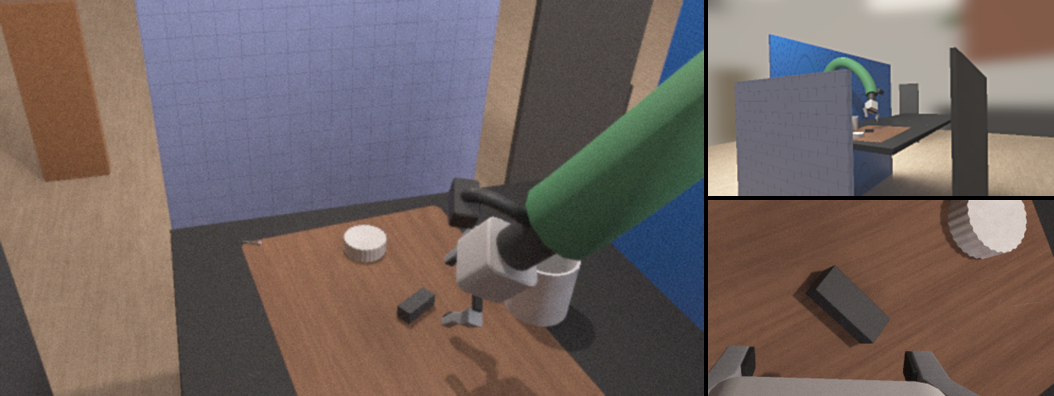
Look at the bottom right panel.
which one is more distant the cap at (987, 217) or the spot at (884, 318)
The cap at (987, 217).
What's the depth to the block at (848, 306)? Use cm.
22.3 centimetres.
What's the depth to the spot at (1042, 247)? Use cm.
34.6 centimetres.
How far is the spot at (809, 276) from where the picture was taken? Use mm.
231 millimetres.
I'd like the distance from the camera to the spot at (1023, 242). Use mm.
335 millimetres.
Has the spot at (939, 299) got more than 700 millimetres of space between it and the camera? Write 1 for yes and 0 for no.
0
